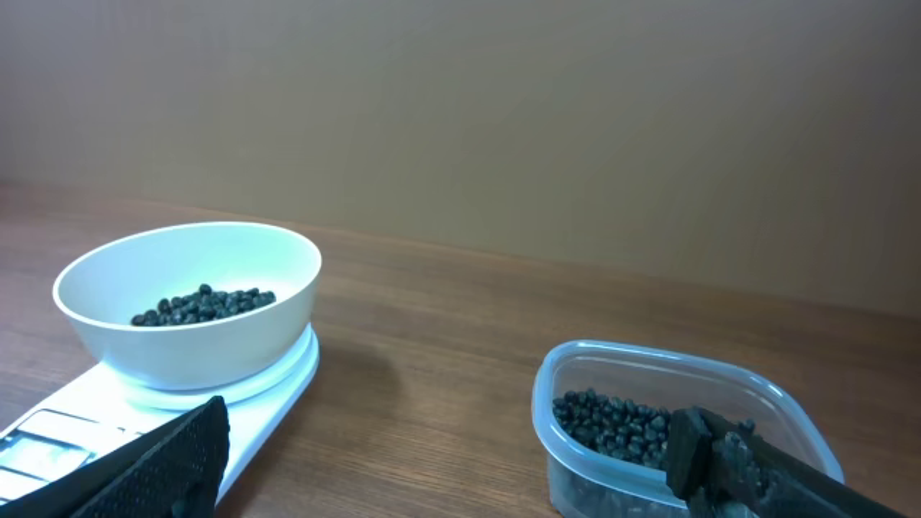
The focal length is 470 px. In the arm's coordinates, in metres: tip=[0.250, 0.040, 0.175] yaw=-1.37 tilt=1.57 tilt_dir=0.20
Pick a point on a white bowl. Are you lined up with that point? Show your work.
White bowl: pixel (151, 266)
Where the gripper would land if lowered straight down: below the image
Gap right in the image ≈ -0.239 m
Gap up in the image ≈ 0.264 m
Image right, in the arm's axes = (cos(yaw), sin(yaw)) = (cos(-1.37), sin(-1.37)) = (0.199, -0.980)
Image up, in the arm's axes = (-sin(yaw), cos(yaw)) = (0.980, 0.199)
Move = gap right · image right + gap up · image up = -0.239 · (0.199, -0.980) + 0.264 · (0.980, 0.199) = (0.211, 0.287) m
New position = tip + move = (0.250, 0.040) + (0.211, 0.287) = (0.461, 0.327) m
Distance to move = √(0.211² + 0.287²) = 0.356 m
Lined up (within 0.02 m)? 0.356 ≥ 0.02, so no
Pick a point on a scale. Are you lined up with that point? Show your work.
Scale: pixel (104, 410)
Where the gripper would land if lowered straight down: below the image
Gap right in the image ≈ -0.221 m
Gap up in the image ≈ 0.162 m
Image right, in the arm's axes = (cos(yaw), sin(yaw)) = (cos(-1.37), sin(-1.37)) = (0.199, -0.980)
Image up, in the arm's axes = (-sin(yaw), cos(yaw)) = (0.980, 0.199)
Move = gap right · image right + gap up · image up = -0.221 · (0.199, -0.980) + 0.162 · (0.980, 0.199) = (0.115, 0.249) m
New position = tip + move = (0.250, 0.040) + (0.115, 0.249) = (0.365, 0.289) m
Distance to move = √(0.115² + 0.249²) = 0.274 m
Lined up (within 0.02 m)? 0.274 ≥ 0.02, so no
